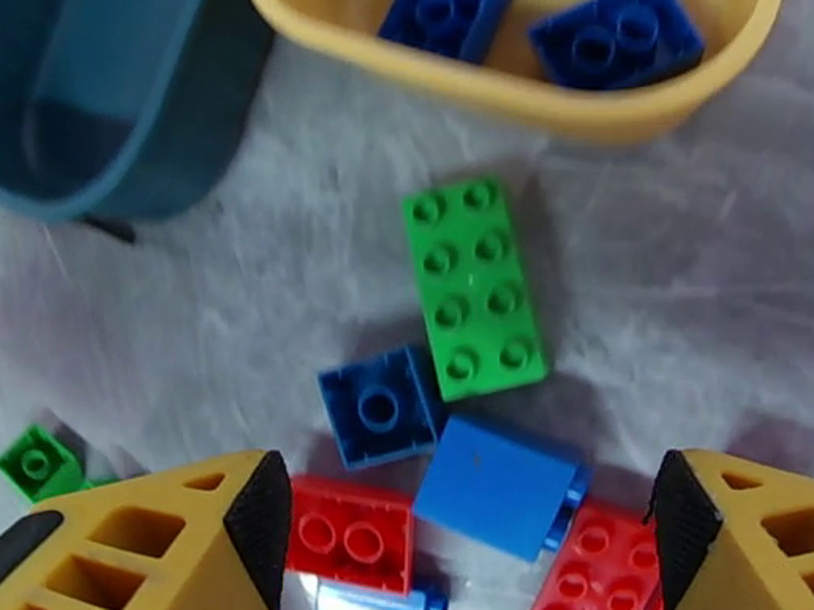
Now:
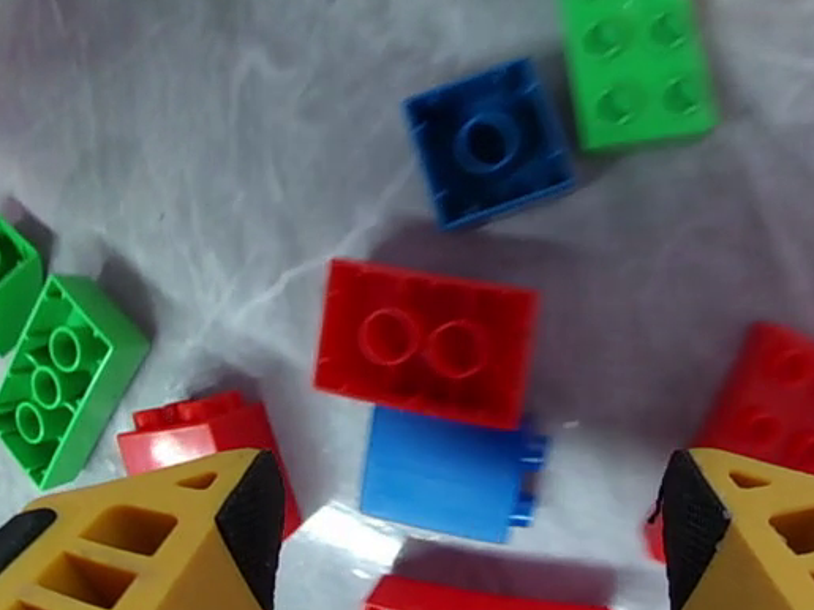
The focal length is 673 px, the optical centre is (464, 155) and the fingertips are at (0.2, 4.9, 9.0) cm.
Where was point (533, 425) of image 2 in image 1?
[438, 585]
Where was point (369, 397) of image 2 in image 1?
[310, 571]
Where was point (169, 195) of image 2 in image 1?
[166, 418]
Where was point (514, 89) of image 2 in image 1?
[392, 367]
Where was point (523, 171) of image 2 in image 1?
[404, 426]
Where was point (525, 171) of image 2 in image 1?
[405, 426]
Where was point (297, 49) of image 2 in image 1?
[242, 311]
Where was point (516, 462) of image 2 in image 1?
out of view
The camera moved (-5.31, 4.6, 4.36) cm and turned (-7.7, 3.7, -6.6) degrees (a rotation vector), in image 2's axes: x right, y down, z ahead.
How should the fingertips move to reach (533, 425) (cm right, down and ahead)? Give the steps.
Match in image 1: (438, 585)
Lens distortion: too large to triangulate
Depth: about 15.9 cm
Right of the camera: about 1.7 cm
Down from the camera: about 6.8 cm
Offset = (right, down, depth) - fingertips = (1.7, 6.8, 15.9) - (0.2, 4.9, 9.0) = (1.5, 1.9, 6.9) cm
Between the fingers? no
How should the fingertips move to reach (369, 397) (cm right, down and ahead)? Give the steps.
Match in image 1: (310, 571)
Lens distortion: too large to triangulate
Depth: about 14.4 cm
Right of the camera: about -2.2 cm
Down from the camera: about 5.5 cm
Offset = (right, down, depth) - fingertips = (-2.2, 5.5, 14.4) - (0.2, 4.9, 9.0) = (-2.4, 0.6, 5.4) cm
Between the fingers? no
